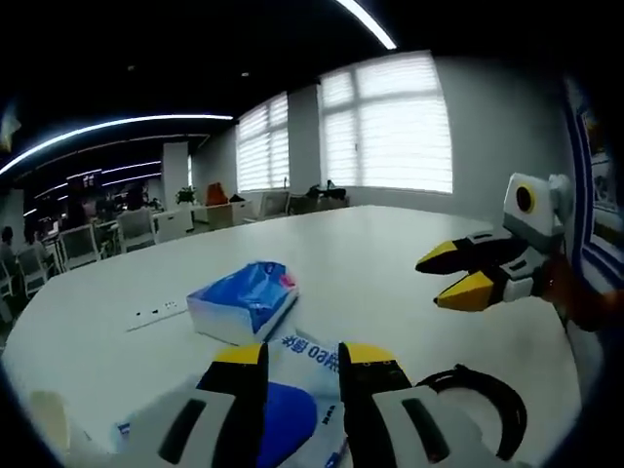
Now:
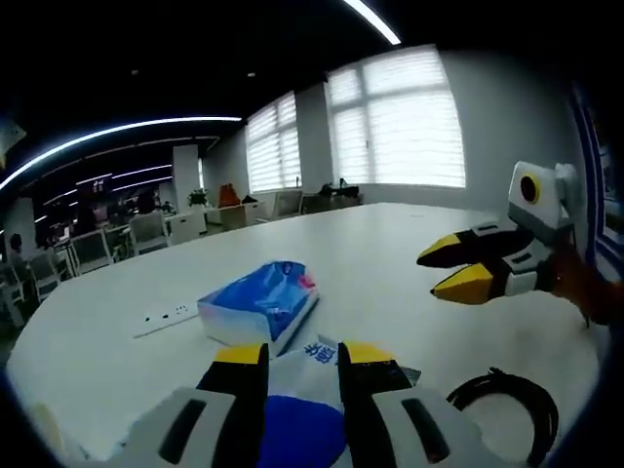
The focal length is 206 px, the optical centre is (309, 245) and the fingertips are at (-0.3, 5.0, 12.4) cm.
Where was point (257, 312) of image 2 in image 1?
[241, 307]
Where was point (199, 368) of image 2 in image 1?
[189, 361]
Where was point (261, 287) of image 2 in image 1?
[246, 284]
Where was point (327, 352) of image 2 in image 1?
[301, 343]
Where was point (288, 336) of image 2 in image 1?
[268, 329]
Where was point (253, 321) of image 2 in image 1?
[238, 315]
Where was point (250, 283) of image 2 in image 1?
[235, 280]
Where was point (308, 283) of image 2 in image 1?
[289, 282]
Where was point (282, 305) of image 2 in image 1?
[264, 301]
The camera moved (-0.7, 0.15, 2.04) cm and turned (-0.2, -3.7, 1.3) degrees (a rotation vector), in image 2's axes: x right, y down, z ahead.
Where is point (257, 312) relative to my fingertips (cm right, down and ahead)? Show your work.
Same point in image 1: (241, 307)
Lens distortion: small
Without the rotation = (241, 307) rotated by (0.2, 3.7, -1.3) degrees = (257, 306)
Shift in y = 306 − 312 = -6 px, too small to triangulate
Depth by eye ≈ 18.7 cm
Right of the camera ≈ -4.9 cm
Down from the camera ≈ 6.4 cm
Offset = (right, down, depth) − fingertips = (-4.9, 6.4, 18.7) − (-0.3, 5.0, 12.4) = (-4.6, 1.4, 6.3) cm
If I closed now, would that point be between the fingertips? no
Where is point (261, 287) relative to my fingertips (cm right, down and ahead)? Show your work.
Same point in image 1: (246, 284)
Lens distortion: small
Without the rotation = (246, 284) rotated by (0.2, 3.7, -1.3) degrees = (261, 284)
Shift in y = 284 − 287 = -3 px, too small to triangulate
Depth by eye ≈ 21.5 cm
Right of the camera = (x − centre x) × depth / focal length = (261 − 309) × 21.5 / 206 = -5.0 cm
Down from the camera = (y − centre y) × depth / focal length = (287 − 245) × 21.5 / 206 = 4.4 cm
Offset = (right, down, depth) − fingertips = (-5.0, 4.4, 21.5) − (-0.3, 5.0, 12.4) = (-4.7, -0.6, 9.1) cm
If I closed now, would that point be between the fingertips? no
